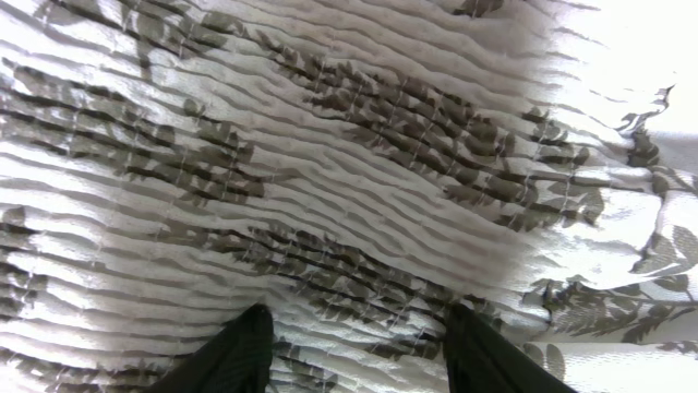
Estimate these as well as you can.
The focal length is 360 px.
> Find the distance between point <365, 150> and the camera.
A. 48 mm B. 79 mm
A
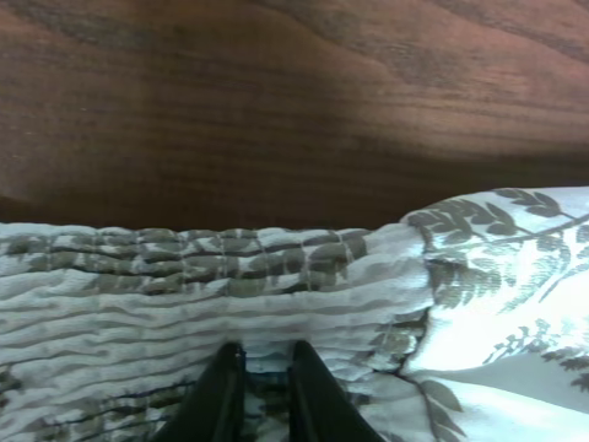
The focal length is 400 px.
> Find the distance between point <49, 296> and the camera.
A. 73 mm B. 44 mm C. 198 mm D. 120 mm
A
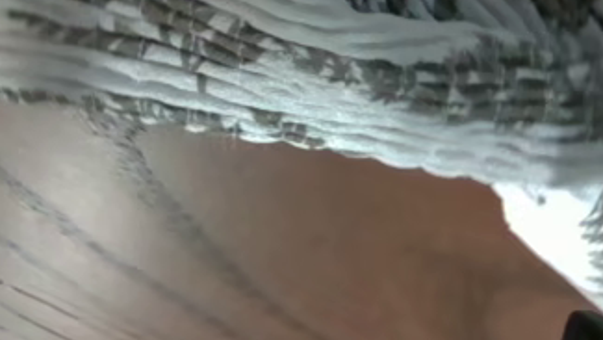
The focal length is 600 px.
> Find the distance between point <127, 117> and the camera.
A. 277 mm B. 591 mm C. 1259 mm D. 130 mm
D
